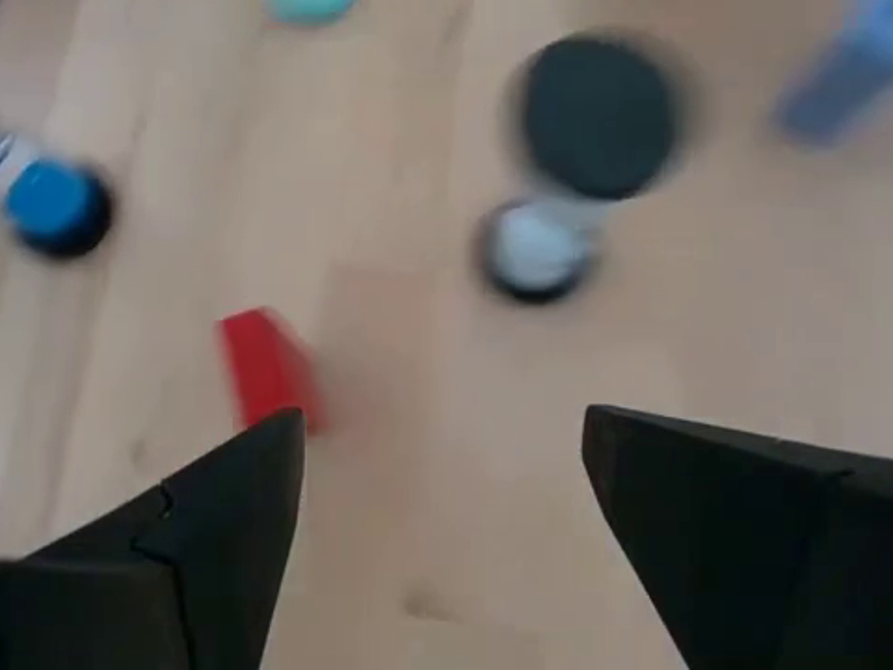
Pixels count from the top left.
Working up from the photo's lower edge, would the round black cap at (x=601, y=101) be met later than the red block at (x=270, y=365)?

yes

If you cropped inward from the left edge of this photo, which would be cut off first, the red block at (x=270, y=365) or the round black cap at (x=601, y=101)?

the red block

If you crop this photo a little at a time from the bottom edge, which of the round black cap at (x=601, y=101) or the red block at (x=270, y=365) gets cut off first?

the red block

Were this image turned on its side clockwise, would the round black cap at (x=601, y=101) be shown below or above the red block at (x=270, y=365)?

below

